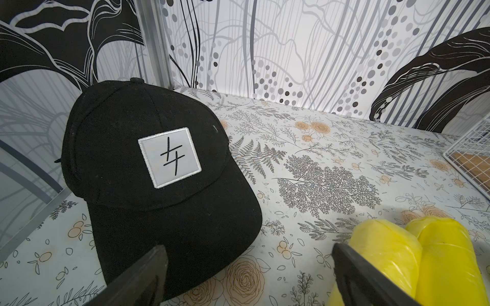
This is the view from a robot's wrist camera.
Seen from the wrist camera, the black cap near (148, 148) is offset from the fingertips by 9.8cm left.
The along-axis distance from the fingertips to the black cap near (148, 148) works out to 9.1cm.
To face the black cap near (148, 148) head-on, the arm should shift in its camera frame up.
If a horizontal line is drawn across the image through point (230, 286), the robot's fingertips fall above it.
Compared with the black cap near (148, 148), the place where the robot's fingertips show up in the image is lower.
